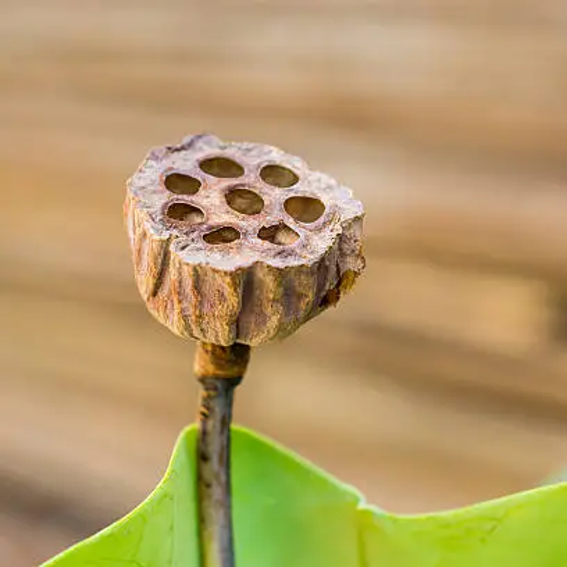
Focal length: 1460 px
Quick check: width of the lotus seed pod at (x=239, y=241)? Don't use digits.
=> six centimetres
what depth is the lotus seed pod at (x=239, y=241) at
Don't use digits.
=> thirty-nine centimetres
